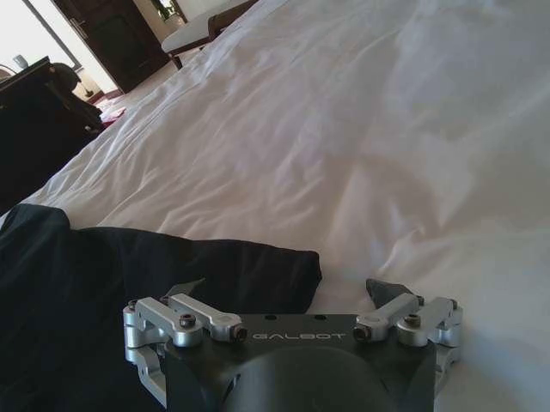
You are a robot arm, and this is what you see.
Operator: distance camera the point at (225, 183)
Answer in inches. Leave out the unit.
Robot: 14.4
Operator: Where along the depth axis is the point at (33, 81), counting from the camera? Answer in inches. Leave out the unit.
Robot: 106.6
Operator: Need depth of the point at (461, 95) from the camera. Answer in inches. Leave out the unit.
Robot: 11.1
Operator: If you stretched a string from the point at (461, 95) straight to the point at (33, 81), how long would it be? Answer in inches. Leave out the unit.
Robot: 131.5
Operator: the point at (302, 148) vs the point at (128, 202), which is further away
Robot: point at (128, 202)
